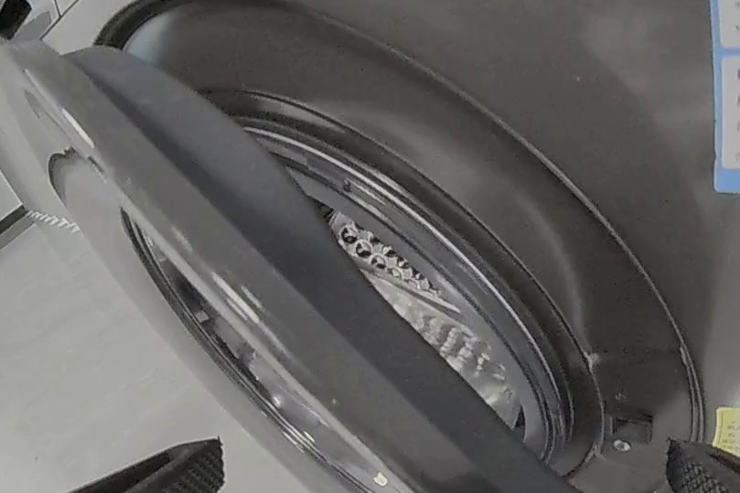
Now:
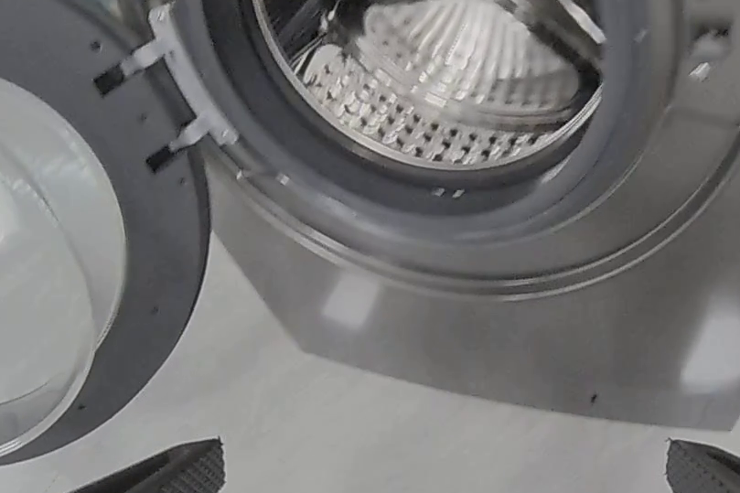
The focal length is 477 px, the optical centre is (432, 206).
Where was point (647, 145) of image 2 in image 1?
[577, 474]
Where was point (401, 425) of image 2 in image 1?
out of view
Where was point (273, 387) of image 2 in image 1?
out of view
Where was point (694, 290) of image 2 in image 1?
out of view
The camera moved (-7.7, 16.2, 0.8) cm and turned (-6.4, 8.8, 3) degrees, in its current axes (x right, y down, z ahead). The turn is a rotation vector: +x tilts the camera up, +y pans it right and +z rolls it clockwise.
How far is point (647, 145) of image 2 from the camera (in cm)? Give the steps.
Match in image 1: (577, 474)
Lens distortion: too large to triangulate
Depth: about 27.1 cm
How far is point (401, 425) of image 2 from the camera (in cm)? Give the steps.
Match in image 1: out of view, so can't triangulate
Depth: about 59.5 cm
